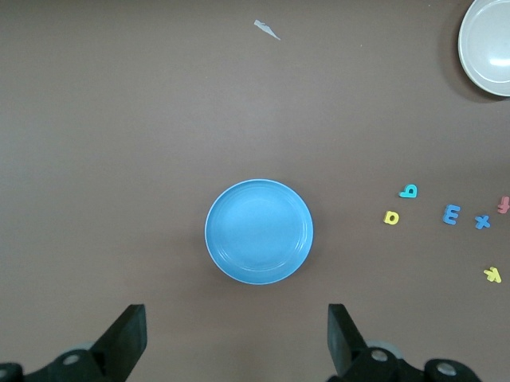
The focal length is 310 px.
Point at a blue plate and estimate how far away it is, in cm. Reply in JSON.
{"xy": [259, 227], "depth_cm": 58.0}
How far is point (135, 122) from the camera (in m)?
0.557
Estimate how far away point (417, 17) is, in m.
0.548
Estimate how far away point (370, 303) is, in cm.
61.0
